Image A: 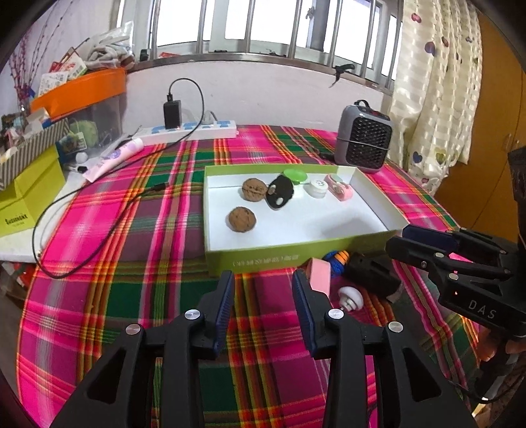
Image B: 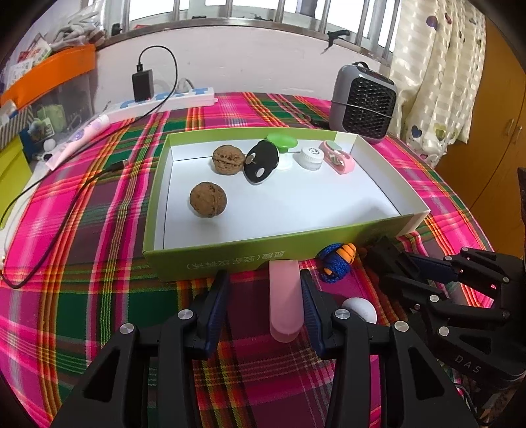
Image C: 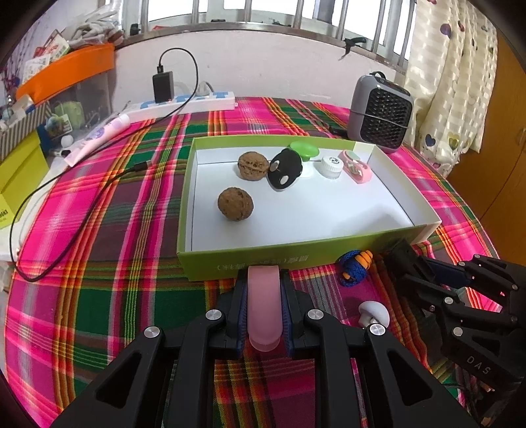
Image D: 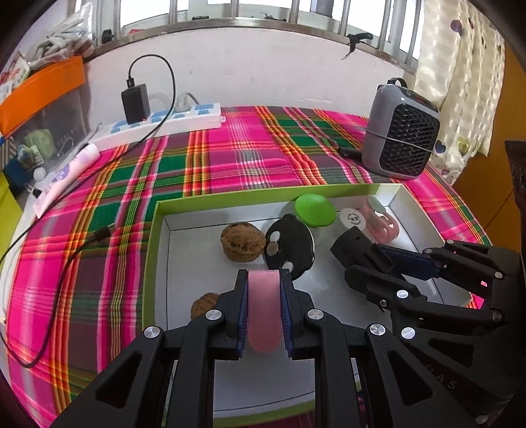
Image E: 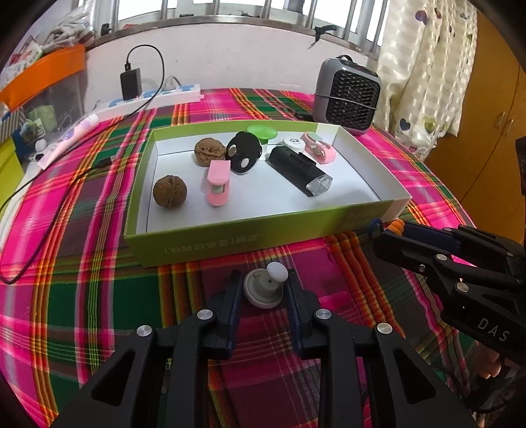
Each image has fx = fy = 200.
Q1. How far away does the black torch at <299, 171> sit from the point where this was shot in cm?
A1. approx. 18.4 centimeters

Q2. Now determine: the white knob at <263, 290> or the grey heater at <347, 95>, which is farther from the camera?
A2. the grey heater

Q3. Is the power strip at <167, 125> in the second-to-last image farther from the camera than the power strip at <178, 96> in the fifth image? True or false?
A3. false

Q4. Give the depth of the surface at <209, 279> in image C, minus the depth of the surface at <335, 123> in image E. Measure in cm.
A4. -15.9 centimeters

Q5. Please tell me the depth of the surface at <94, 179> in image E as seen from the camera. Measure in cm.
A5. approx. 17.1 centimeters

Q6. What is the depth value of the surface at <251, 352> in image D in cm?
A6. approx. 10.8 centimeters

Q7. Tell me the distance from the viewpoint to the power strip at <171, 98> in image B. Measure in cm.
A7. approx. 31.1 centimeters

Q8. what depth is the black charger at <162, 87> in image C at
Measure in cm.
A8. approx. 30.5 centimeters

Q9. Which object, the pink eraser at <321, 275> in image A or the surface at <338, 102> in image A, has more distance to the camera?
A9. the surface at <338, 102> in image A

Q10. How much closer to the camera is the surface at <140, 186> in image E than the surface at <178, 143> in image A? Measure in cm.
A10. 26.2 centimeters

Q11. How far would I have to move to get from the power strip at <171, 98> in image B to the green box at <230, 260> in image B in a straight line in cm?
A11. approx. 36.5 centimeters

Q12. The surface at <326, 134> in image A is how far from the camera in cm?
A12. approx. 55.2 centimeters

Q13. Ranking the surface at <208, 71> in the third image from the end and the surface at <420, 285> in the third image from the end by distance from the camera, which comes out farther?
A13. the surface at <208, 71> in the third image from the end

